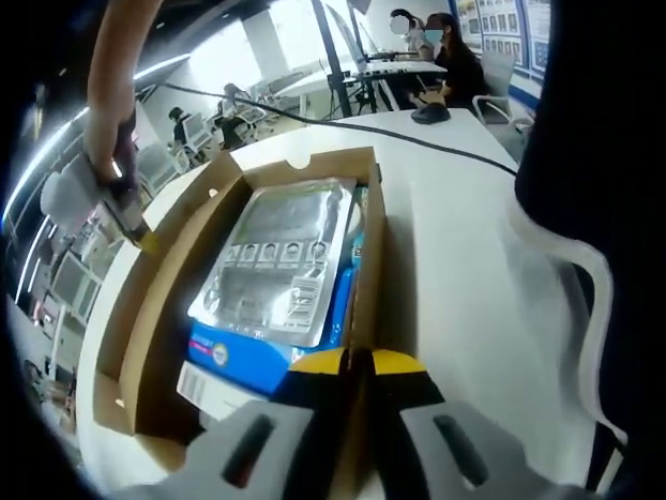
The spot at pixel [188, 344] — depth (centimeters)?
15.3 centimeters
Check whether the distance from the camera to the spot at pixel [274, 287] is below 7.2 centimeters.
no
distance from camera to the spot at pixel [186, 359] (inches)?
5.8 inches
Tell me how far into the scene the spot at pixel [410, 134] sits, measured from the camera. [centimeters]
38.3 centimeters
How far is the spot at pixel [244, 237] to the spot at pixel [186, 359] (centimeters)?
12.6 centimeters
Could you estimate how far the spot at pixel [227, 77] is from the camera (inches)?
116.8 inches
